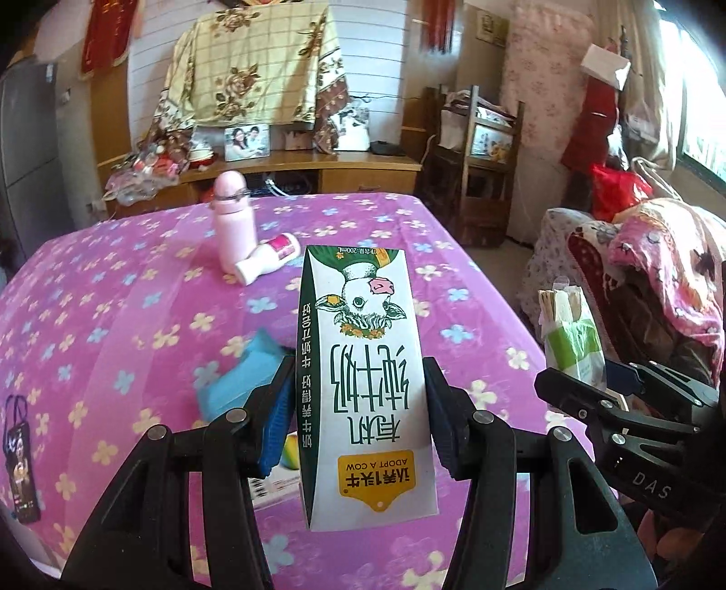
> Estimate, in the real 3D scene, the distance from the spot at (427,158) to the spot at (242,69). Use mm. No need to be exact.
Straight line: 1238 mm.
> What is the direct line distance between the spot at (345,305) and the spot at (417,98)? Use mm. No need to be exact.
Best guess: 1838 mm.
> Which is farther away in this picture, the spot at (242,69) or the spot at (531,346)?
The spot at (242,69) is further.
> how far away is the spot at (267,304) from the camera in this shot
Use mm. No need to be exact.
It's roughly 389 mm from the lens.
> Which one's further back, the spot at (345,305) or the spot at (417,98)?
The spot at (417,98) is further.
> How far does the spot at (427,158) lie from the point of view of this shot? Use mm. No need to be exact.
1586 mm.
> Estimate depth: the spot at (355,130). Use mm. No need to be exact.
I'd estimate 1475 mm.
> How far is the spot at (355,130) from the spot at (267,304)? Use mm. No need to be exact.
Approximately 1486 mm.
